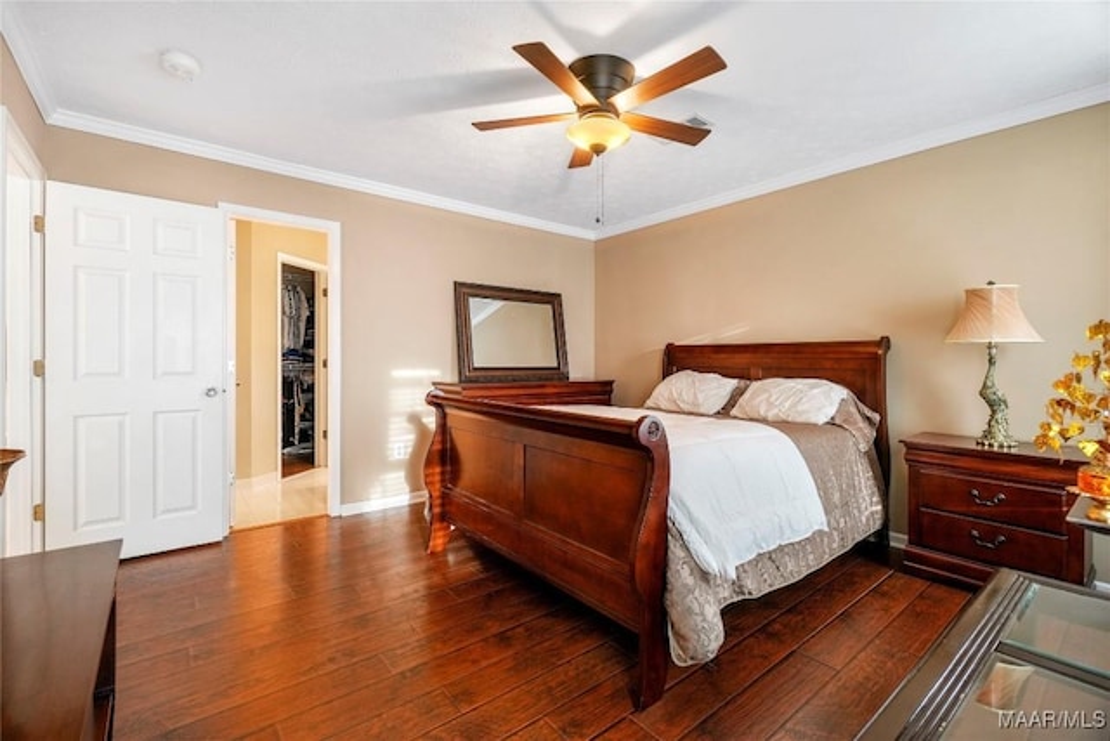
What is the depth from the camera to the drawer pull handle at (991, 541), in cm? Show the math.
Opposite edges: (969, 533), (1006, 540)
Actual span parallel to the image plane: about 18.3 cm
Span in pixels = sqrt((1006 - 969)^2 + (540 - 533)^2) = 38 px
Focal length: about 500 px
Depth = focal length * actual span / span in pixels = 500 * 18.3 / 38 = 240.8 cm
